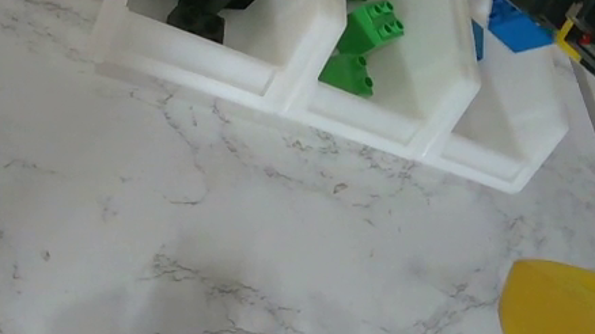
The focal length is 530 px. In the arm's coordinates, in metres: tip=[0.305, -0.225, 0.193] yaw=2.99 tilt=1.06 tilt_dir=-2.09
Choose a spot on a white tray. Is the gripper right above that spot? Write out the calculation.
White tray: pixel (366, 129)
Spot straight below the gripper: (13, 330)
Gap right in the image ≈ 0.192 m
Gap up in the image ≈ 0.132 m
Image right, in the arm's axes = (cos(yaw), sin(yaw)) = (cos(2.99), sin(2.99)) = (-0.989, 0.151)
Image up, in the arm's axes = (-sin(yaw), cos(yaw)) = (-0.151, -0.989)
Move = gap right * image right + gap up * image up = 0.192 * (-0.989, 0.151) + 0.132 * (-0.151, -0.989) = (-0.210, -0.102) m
Goal = tip + move = (0.305, -0.225) + (-0.210, -0.102) = (0.095, -0.327) m
Distance to move = sqrt((-0.210)^2 + (-0.102)^2) = 0.233 m
Lined up (within 0.02 m)? 0.233 >= 0.02, so no
